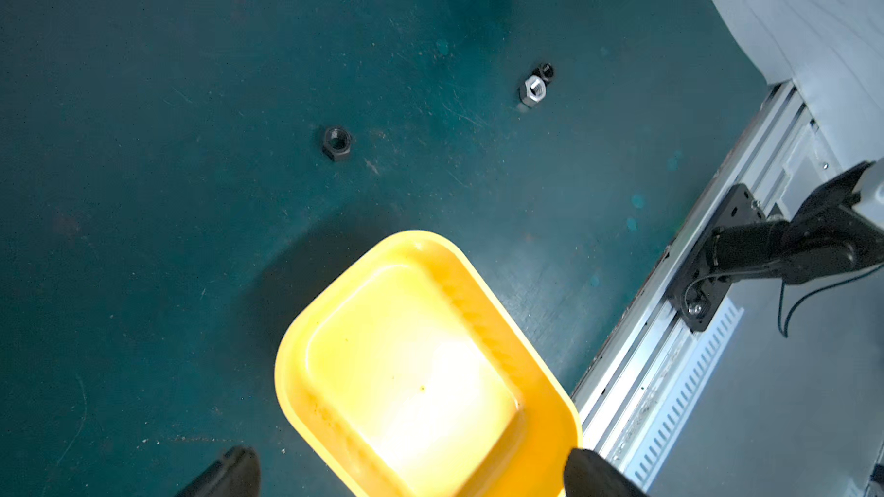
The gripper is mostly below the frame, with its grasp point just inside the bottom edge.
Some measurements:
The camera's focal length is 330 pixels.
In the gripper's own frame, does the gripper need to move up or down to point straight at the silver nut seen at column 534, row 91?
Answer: up
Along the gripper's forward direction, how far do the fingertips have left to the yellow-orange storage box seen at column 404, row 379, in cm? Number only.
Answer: 16.3
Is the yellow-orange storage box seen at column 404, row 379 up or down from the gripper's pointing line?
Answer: down
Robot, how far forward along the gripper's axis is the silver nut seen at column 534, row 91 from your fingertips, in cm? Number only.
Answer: 32.7
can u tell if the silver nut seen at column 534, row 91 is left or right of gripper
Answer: right
